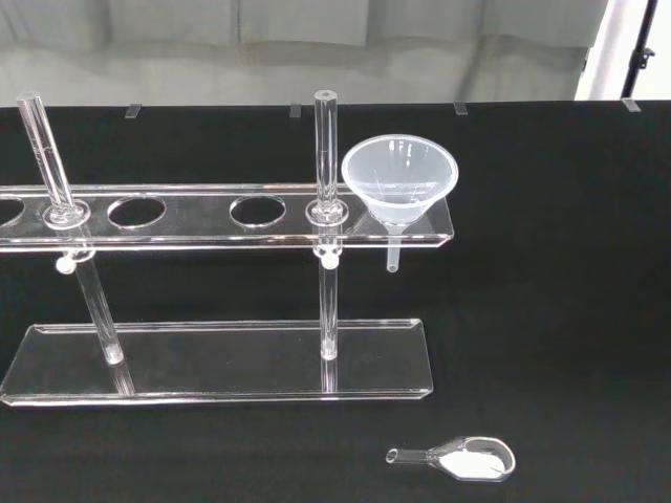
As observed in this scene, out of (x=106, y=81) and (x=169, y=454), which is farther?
(x=106, y=81)

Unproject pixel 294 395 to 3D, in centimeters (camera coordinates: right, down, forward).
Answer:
(-4.2, 13.6, 60.6)

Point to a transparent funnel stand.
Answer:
[209, 361]

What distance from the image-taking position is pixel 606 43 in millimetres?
1250

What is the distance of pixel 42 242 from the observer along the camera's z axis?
1.595 feet

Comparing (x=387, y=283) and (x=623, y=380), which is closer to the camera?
(x=623, y=380)

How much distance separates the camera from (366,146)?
51.0 centimetres

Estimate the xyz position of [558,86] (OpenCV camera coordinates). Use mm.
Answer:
(436, -330, 1280)

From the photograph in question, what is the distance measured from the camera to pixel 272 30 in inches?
45.88

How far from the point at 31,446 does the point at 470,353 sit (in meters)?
0.41

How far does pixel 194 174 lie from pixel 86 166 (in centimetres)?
15.4

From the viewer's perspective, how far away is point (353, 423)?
0.58 metres

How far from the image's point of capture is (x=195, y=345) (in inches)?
25.72

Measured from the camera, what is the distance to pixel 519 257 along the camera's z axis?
766mm

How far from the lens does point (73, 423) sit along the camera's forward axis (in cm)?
58.2

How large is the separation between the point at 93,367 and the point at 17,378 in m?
0.07

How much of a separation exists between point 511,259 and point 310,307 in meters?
0.25

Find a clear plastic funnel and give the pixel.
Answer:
[401, 182]
